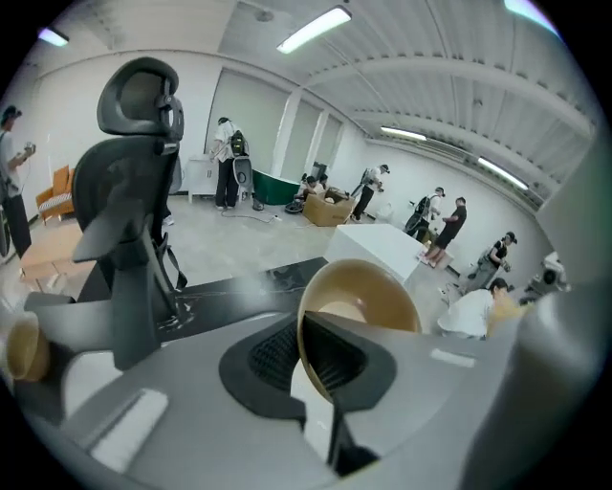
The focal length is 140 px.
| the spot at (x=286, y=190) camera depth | 2.946 meters |
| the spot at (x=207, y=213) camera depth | 2.005 meters |
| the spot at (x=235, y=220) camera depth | 2.079 meters |
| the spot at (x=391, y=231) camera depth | 1.690 meters |
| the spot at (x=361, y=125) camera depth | 3.367 meters |
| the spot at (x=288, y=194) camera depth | 3.029 meters |
